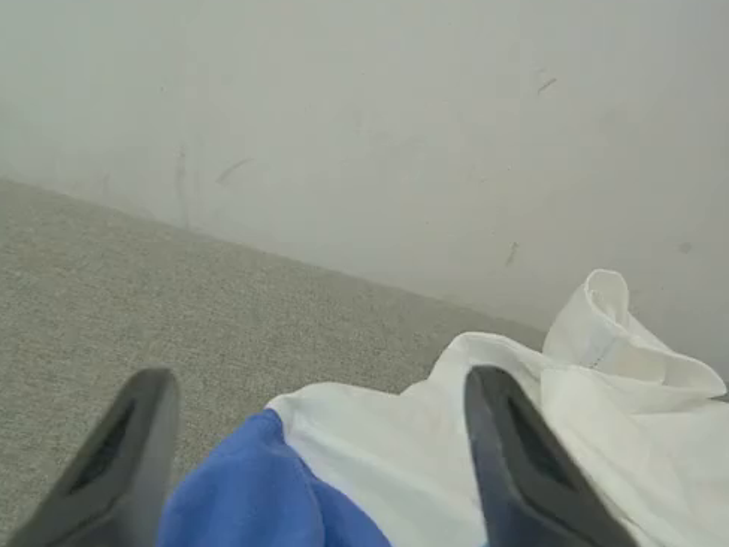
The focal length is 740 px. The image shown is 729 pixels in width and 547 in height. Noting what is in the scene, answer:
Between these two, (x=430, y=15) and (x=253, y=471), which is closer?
(x=253, y=471)

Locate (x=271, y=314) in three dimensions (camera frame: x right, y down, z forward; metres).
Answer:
(-0.045, 0.020, 0.356)

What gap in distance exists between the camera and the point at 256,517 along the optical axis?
0.648 ft

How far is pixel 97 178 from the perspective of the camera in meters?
0.558

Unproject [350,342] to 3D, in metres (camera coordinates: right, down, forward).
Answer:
(-0.007, 0.033, 0.352)

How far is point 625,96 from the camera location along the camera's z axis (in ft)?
1.695

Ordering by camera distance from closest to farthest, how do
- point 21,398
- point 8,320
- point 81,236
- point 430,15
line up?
point 21,398, point 8,320, point 81,236, point 430,15

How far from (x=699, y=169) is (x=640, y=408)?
286 millimetres

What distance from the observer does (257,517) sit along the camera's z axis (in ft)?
0.648

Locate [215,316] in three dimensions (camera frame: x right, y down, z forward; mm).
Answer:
(-69, 20, 341)

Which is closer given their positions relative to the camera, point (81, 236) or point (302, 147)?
point (81, 236)

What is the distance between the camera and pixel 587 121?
1.725 feet

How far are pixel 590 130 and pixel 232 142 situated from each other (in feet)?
0.843

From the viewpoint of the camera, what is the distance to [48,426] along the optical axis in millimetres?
245

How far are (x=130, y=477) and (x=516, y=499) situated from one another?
1.66 inches

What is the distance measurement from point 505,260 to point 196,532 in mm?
423

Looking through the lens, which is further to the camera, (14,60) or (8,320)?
(14,60)

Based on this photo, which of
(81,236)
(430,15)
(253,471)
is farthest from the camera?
(430,15)

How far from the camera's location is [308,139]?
539 millimetres

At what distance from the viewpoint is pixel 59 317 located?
0.303 metres

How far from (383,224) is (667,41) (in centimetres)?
23.2

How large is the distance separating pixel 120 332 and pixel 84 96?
0.287 meters

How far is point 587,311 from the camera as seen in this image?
321 mm
